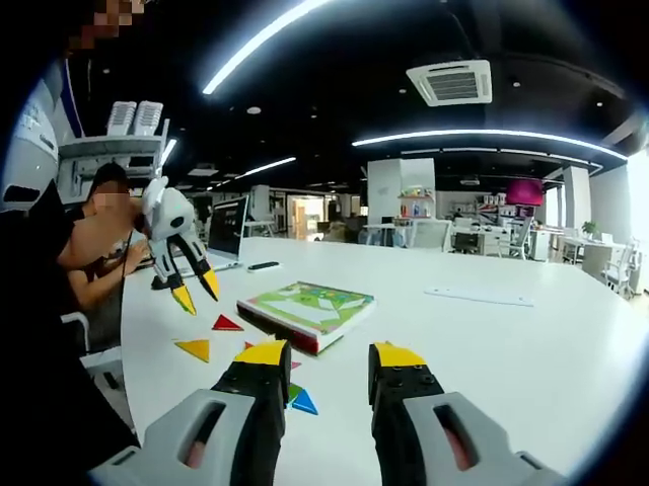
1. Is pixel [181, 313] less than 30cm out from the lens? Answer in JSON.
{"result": false}
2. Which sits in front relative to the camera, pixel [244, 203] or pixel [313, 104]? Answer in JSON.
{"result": "pixel [244, 203]"}
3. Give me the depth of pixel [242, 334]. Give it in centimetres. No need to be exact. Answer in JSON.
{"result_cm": 31}
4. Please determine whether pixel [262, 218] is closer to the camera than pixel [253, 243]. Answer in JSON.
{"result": false}
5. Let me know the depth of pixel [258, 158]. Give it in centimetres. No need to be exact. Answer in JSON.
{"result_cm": 503}
